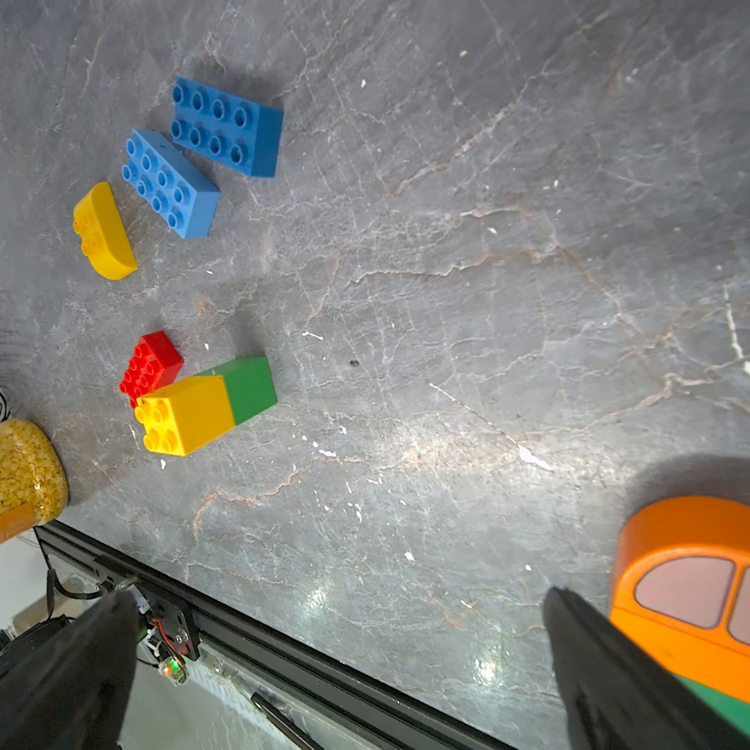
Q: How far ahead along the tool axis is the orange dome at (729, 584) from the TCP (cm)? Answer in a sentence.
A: The fingertips would draw even with the orange dome at (729, 584) after a forward move of 3.7 cm.
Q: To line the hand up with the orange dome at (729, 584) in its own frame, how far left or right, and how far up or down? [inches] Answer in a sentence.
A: In the gripper frame, pointing the fingers straight at the orange dome at (729, 584) calls for a shift of 5.2 in to the right and 1.4 in down.
